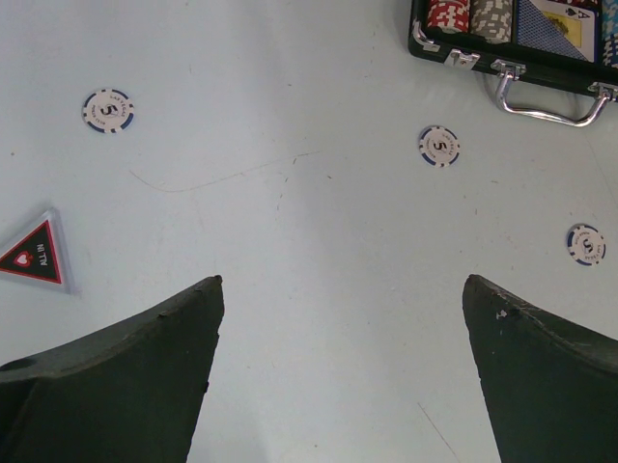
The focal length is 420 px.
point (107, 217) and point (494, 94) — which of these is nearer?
point (107, 217)

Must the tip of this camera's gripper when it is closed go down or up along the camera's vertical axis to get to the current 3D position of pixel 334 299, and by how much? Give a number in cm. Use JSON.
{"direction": "down", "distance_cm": 3.9}

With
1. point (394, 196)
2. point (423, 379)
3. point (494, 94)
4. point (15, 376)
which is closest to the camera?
point (15, 376)

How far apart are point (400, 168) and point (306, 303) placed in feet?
0.496

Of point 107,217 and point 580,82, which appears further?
point 580,82

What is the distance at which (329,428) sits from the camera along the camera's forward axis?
338 millimetres

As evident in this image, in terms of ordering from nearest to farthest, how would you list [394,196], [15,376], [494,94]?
1. [15,376]
2. [394,196]
3. [494,94]

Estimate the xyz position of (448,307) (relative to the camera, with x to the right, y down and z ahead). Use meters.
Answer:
(0.125, 0.068, 0.363)

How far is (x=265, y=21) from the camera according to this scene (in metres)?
0.401

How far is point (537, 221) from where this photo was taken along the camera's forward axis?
384mm

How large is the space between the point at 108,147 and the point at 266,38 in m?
0.173

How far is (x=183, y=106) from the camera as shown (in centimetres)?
37.9

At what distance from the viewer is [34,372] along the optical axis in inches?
2.81

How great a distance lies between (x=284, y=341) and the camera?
0.347 m

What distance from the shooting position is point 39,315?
33.8cm

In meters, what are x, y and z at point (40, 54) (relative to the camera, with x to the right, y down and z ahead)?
(-0.231, -0.153, 0.378)

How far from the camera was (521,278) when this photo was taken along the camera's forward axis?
0.373m

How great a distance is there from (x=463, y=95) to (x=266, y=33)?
0.661ft

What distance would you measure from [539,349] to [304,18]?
39.9cm

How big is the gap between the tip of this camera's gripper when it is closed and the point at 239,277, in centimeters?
21.8

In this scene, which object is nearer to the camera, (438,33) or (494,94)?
(438,33)

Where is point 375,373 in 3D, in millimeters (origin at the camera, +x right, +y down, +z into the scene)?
(56, 121, 348)

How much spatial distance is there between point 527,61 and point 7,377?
0.438 meters

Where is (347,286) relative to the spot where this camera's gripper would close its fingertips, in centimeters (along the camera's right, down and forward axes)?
(2.2, 2.9, 21.1)

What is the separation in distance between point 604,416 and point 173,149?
36.3cm

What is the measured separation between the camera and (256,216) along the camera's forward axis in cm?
36.5

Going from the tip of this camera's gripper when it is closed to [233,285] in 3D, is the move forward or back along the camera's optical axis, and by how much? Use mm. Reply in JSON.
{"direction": "forward", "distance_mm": 204}
